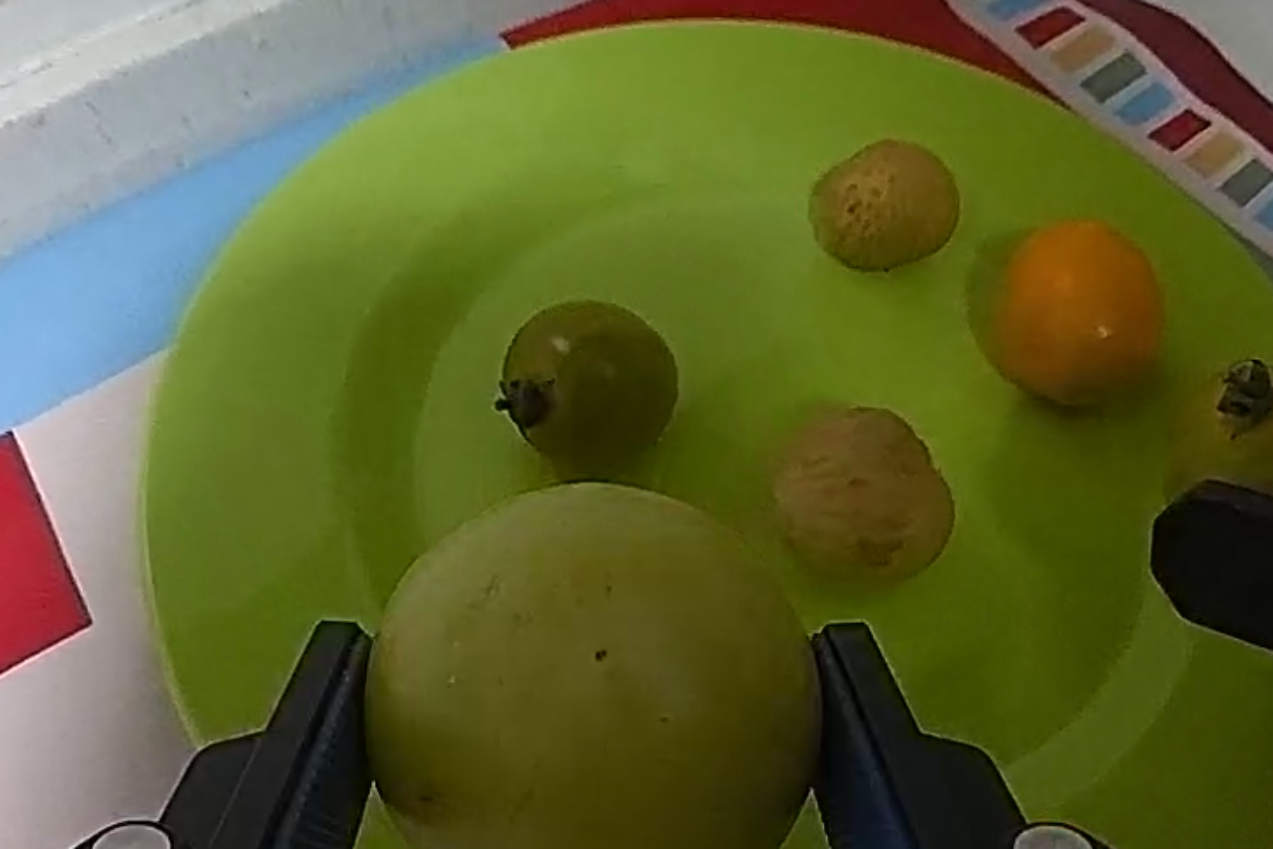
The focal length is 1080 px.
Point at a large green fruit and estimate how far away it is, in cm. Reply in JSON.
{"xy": [586, 681], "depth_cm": 9.3}
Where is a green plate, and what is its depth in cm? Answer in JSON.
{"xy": [646, 165], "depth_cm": 22.8}
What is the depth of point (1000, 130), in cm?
22.9
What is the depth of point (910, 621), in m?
0.167
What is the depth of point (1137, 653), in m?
0.159
